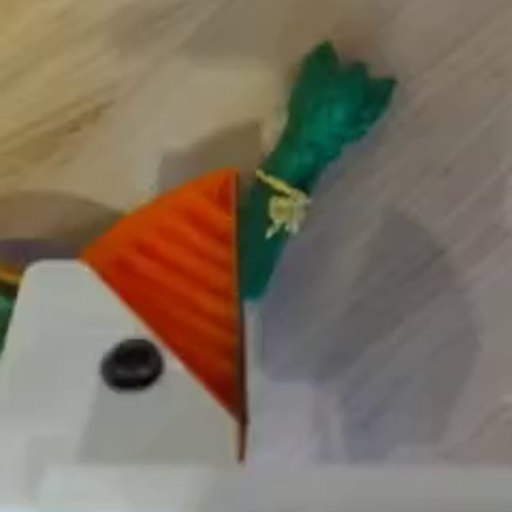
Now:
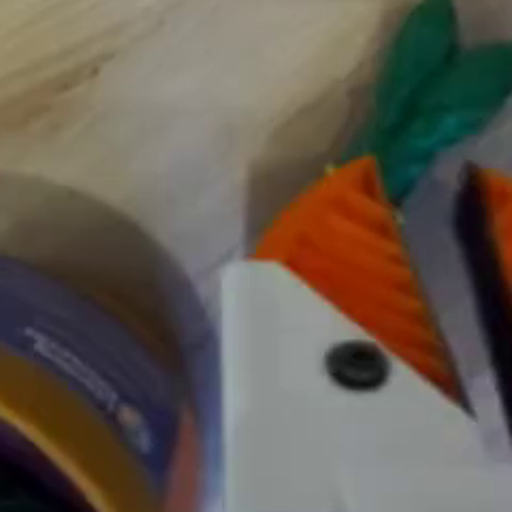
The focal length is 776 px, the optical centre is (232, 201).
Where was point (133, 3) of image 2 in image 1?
[123, 67]
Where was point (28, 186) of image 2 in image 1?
[48, 203]
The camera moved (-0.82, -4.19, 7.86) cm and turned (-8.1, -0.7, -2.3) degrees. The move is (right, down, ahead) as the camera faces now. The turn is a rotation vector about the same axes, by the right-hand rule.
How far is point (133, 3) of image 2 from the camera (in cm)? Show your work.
In image 1: (123, 67)
Lens distortion: small
Corrected for the turn = (123, 67) rotated by (8.1, 0.7, 2.3) degrees = (137, -54)
Shift in y = -54 - 3 = -57 px
Pixels from centre = -54 - 201 = -255 px
Depth = (focal length * move down - pixels from centre * move ahead) / shift = (776 * (-4.19) - (-255) * 7.86) / (-57) = (-3251.44 - (-2004.3)) / (-57) = -1247.14 / (-57) = 21.9 cm
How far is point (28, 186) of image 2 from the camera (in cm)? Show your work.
In image 1: (48, 203)
Lens distortion: small
Corrected for the turn = (48, 203) rotated by (8.1, 0.7, 2.3) degrees = (58, 85)
Shift in y = 85 - 186 = -101 px
Pixels from centre = 85 - 201 = -116 px
Depth = (focal length * move down - pixels from centre * move ahead) / shift = (776 * (-4.19) - (-116) * 7.86) / (-101) = (-3251.44 - (-911.76)) / (-101) = -2339.68 / (-101) = 23.2 cm
